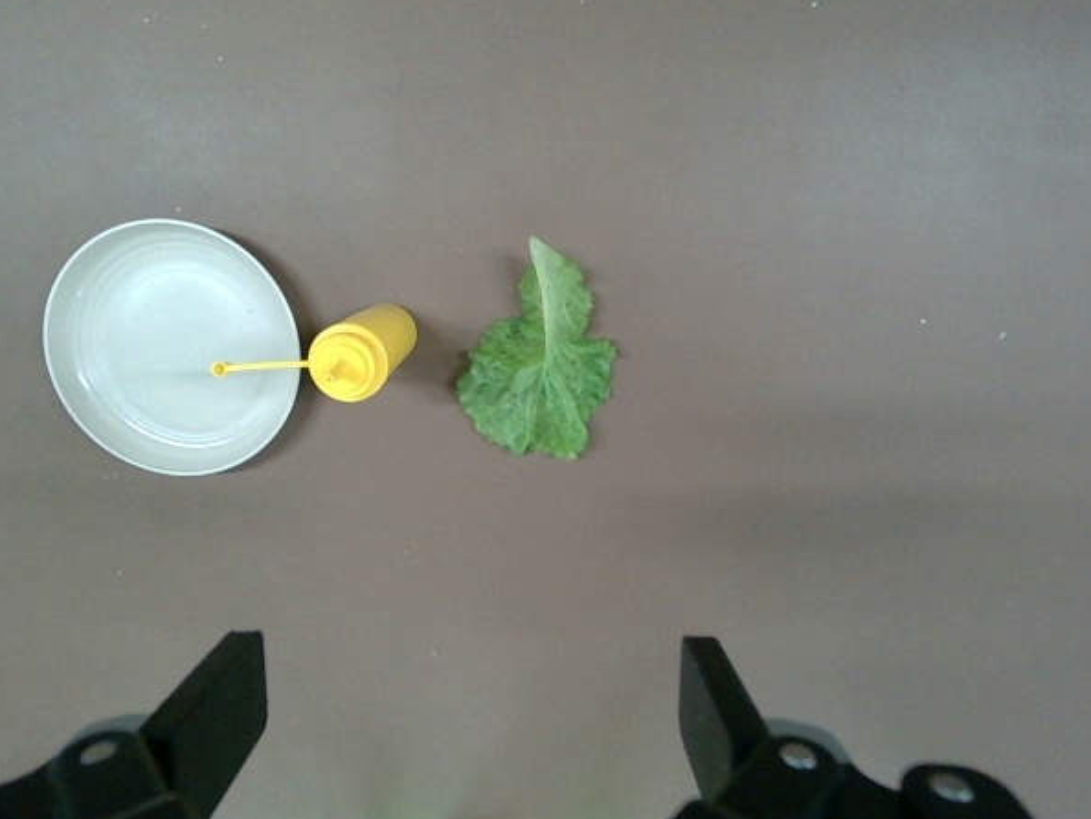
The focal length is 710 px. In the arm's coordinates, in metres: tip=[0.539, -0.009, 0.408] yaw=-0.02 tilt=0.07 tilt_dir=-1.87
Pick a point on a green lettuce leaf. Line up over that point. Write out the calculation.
Green lettuce leaf: at (531, 390)
Spot straight below the gripper: (516, 378)
Error right in the picture ~ 0.011 m
Error up in the picture ~ -0.009 m
Picture right, in the arm's axes = (cos(yaw), sin(yaw)) = (cos(-0.02), sin(-0.02)) = (1.000, -0.020)
Picture up, in the arm's axes = (-sin(yaw), cos(yaw)) = (0.020, 1.000)
Move = error right * picture right + error up * picture up = 0.011 * (1.000, -0.020) + (-0.009) * (0.020, 1.000) = (0.011, -0.009) m
Goal = tip + move = (0.539, -0.009) + (0.011, -0.009) = (0.550, -0.018) m
Length of the move = sqrt(0.011**2 + (-0.009)**2) = 0.014 m
Lined up before moving (within 0.02 m)? 0.014 < 0.02, so yes
